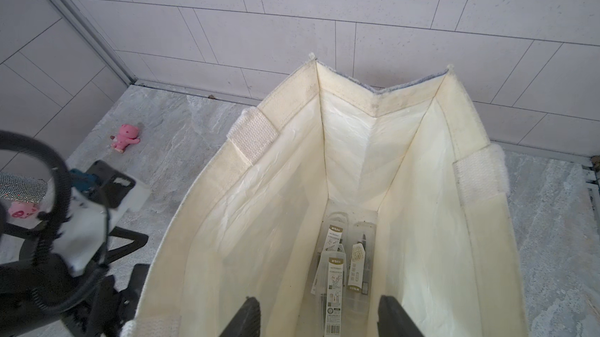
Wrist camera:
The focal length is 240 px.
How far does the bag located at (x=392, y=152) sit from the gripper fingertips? About 232 mm from the bag located at (x=392, y=152).
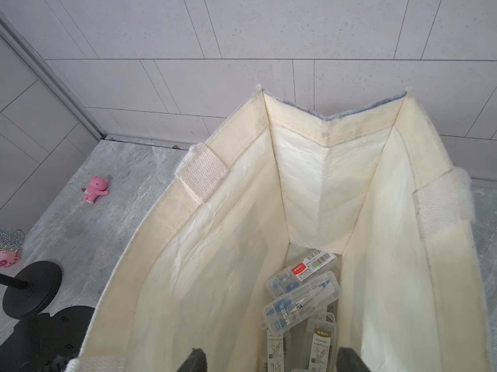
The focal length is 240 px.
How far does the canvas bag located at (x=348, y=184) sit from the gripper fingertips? About 217 mm from the canvas bag located at (x=348, y=184).
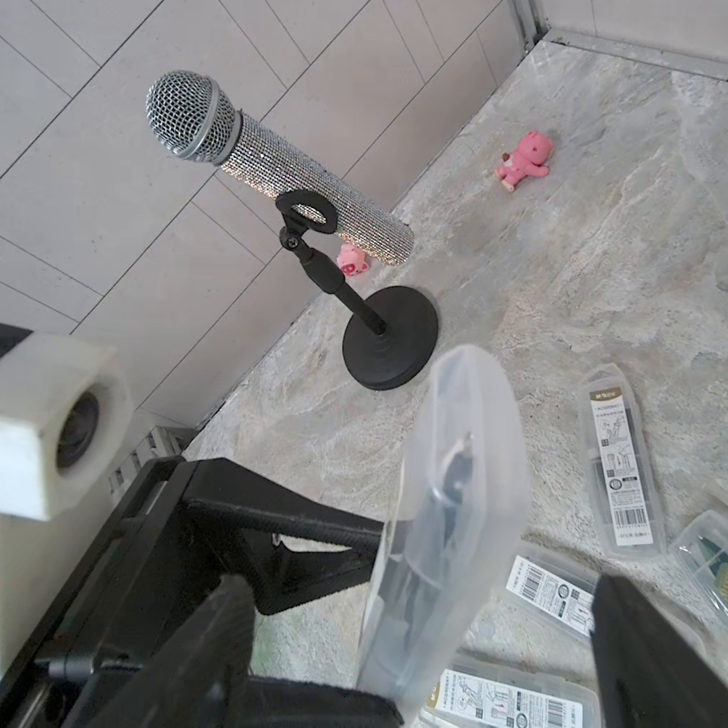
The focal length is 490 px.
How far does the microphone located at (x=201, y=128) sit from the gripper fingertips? About 300 mm from the microphone located at (x=201, y=128).
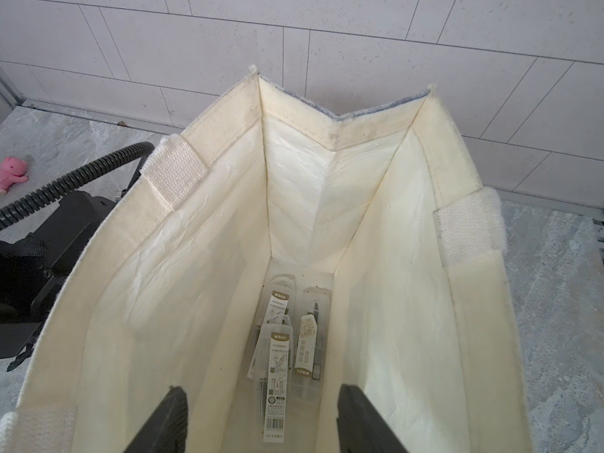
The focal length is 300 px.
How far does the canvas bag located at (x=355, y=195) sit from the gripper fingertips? About 228 mm from the canvas bag located at (x=355, y=195).
